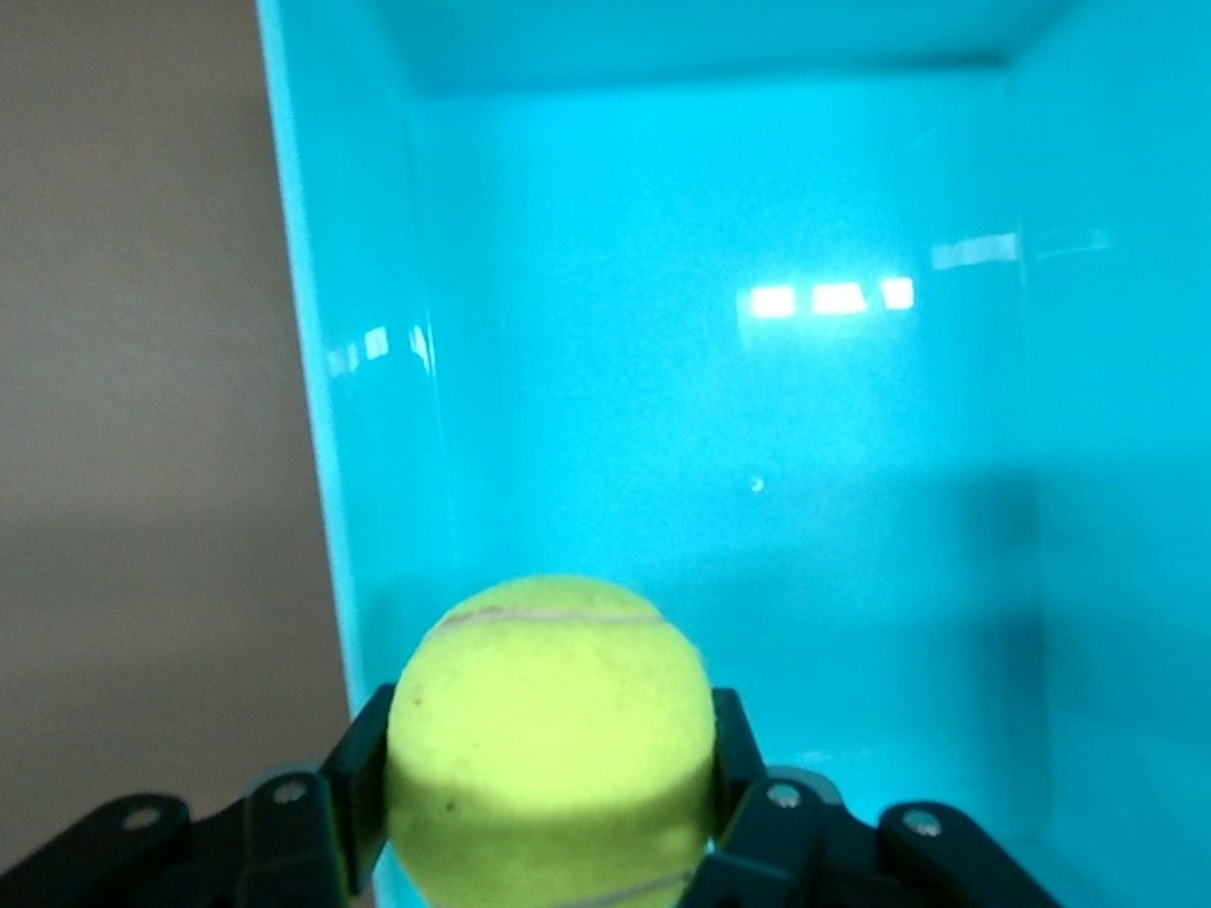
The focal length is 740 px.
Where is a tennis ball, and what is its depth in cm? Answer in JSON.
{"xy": [553, 723], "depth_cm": 12.6}
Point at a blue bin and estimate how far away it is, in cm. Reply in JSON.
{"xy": [780, 316], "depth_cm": 27.6}
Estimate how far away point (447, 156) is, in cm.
26.2
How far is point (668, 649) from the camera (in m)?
0.142
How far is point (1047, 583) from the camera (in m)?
0.276
